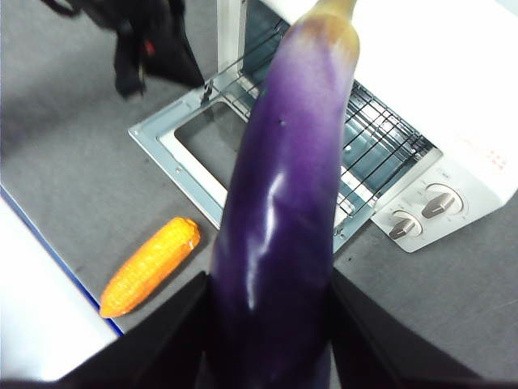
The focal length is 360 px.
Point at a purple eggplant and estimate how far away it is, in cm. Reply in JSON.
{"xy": [291, 179], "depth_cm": 9.9}
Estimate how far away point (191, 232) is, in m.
0.425
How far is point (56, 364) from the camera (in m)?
0.388
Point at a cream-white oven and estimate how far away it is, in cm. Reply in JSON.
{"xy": [453, 81], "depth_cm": 34.6}
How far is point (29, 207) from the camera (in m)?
0.451
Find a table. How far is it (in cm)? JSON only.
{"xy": [82, 162], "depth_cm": 48.3}
